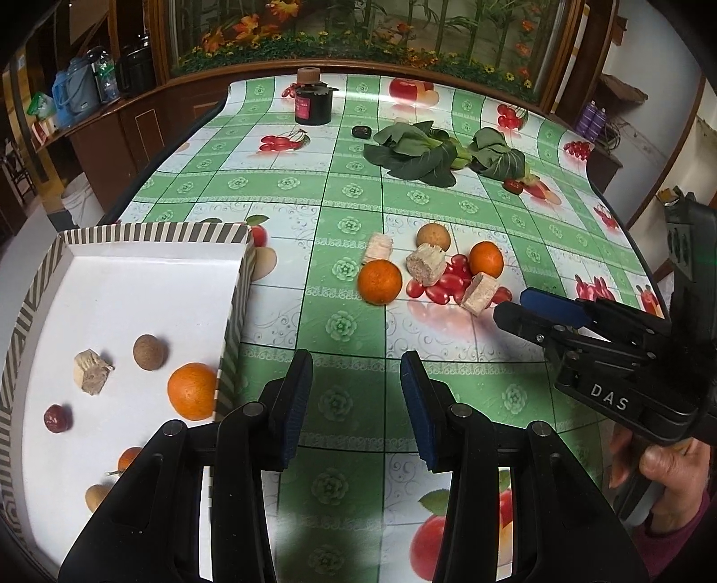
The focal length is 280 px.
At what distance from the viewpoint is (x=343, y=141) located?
13.02 inches

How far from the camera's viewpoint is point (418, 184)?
0.936 ft

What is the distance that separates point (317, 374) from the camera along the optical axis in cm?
16.4

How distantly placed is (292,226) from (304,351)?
0.147 m

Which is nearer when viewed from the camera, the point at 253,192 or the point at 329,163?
the point at 253,192

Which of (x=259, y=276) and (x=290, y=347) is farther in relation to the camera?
(x=259, y=276)

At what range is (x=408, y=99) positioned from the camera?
398 millimetres

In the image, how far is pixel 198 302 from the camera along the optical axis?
0.176m

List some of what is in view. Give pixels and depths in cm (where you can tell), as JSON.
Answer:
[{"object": "brown round fruit", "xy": [150, 352], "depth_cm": 13.6}, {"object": "red date", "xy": [57, 418]}, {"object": "striped tray", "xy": [135, 233], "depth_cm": 16.8}, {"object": "desk", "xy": [350, 202], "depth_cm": 25.6}, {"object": "pale cut chunk", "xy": [92, 371]}]

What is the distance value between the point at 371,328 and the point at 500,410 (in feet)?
0.357

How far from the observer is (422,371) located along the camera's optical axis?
102mm

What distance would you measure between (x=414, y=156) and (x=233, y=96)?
15.42 inches

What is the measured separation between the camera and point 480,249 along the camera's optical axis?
200 millimetres

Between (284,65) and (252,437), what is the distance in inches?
46.84

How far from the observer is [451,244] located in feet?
0.781

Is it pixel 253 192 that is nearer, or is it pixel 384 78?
pixel 253 192

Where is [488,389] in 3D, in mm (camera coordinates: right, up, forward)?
(91, -66, 167)

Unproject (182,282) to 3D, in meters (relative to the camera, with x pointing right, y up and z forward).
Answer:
(-0.133, 0.008, 0.182)
